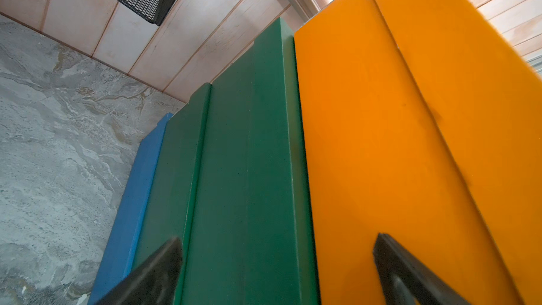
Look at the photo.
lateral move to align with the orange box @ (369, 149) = Right: 5 cm
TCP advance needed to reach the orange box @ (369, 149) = 4 cm
